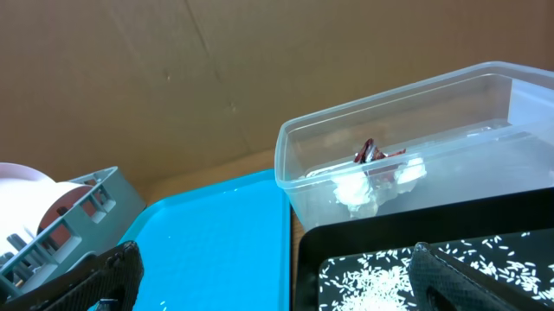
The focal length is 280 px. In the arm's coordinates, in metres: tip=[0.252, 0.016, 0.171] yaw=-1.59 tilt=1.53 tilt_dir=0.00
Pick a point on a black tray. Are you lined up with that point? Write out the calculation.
Black tray: at (518, 212)
Going straight down, the gripper lands: below the image
Error right in the image ≈ 0.183 m
Error up in the image ≈ 0.141 m
Image right, in the arm's axes = (cos(yaw), sin(yaw)) = (cos(-1.59), sin(-1.59)) = (-0.019, -1.000)
Image up, in the arm's axes = (-sin(yaw), cos(yaw)) = (1.000, -0.019)
Move = error right · image right + error up · image up = 0.183 · (-0.019, -1.000) + 0.141 · (1.000, -0.019) = (0.138, -0.186) m
Goal = tip + move = (0.252, 0.016) + (0.138, -0.186) = (0.390, -0.170) m
Distance to move = √(0.138² + (-0.186)²) = 0.232 m
Lined up (within 0.02 m)? 0.232 ≥ 0.02, so no
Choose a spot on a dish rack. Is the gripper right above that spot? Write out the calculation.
Dish rack: at (43, 260)
Going straight down, the gripper lands: below the image
Error right in the image ≈ -0.383 m
Error up in the image ≈ 0.208 m
Image right, in the arm's axes = (cos(yaw), sin(yaw)) = (cos(-1.59), sin(-1.59)) = (-0.019, -1.000)
Image up, in the arm's axes = (-sin(yaw), cos(yaw)) = (1.000, -0.019)
Move = error right · image right + error up · image up = -0.383 · (-0.019, -1.000) + 0.208 · (1.000, -0.019) = (0.215, 0.379) m
Goal = tip + move = (0.252, 0.016) + (0.215, 0.379) = (0.467, 0.395) m
Distance to move = √(0.215² + 0.379²) = 0.436 m
Lined up (within 0.02 m)? 0.436 ≥ 0.02, so no
